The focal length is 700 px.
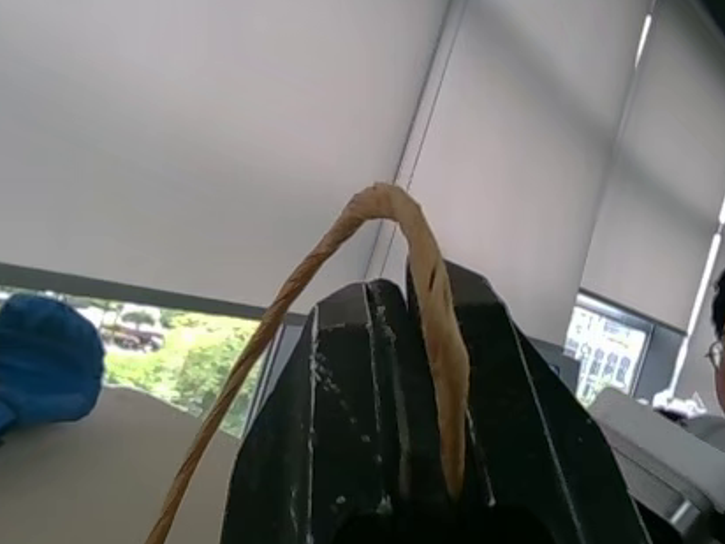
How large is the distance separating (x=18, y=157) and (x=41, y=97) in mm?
79

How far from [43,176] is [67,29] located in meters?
0.18

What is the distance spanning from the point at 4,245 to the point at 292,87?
0.52 m

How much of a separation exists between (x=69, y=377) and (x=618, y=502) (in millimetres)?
765

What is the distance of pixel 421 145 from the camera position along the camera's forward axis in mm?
1476

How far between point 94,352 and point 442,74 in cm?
96.1

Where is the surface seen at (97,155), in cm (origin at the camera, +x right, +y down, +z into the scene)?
(-35.3, -15.6, 90.3)

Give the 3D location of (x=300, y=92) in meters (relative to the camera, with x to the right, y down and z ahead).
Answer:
(-0.104, -0.300, 1.142)

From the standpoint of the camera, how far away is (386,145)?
4.405 ft

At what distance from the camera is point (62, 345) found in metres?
0.74

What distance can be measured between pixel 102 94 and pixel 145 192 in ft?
0.50

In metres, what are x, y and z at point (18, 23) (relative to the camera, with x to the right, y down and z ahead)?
(-0.400, -0.290, 0.776)

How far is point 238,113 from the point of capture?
1060mm

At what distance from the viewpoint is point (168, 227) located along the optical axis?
1024 millimetres

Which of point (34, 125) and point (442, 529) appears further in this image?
point (34, 125)

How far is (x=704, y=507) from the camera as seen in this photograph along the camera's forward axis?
204 mm

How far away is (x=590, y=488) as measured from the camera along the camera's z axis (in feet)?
0.20

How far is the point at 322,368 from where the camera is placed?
0.226ft

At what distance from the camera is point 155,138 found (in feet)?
3.17
